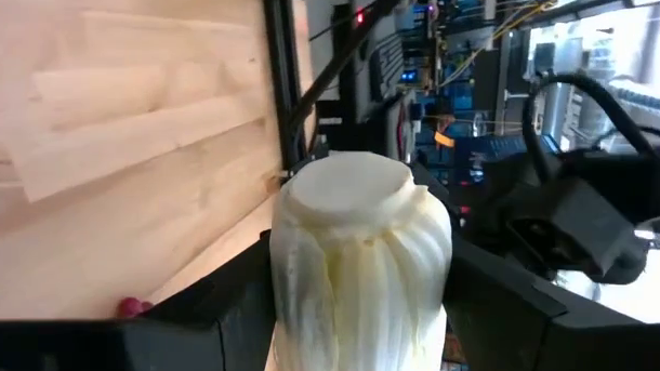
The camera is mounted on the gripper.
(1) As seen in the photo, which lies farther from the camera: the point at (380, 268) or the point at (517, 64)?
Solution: The point at (517, 64).
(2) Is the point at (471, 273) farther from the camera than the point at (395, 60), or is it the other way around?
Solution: The point at (395, 60).
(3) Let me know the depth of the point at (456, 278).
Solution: 0.090m.
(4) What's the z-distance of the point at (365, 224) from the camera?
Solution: 0.081m.
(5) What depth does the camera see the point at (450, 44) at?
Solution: 3.634m.
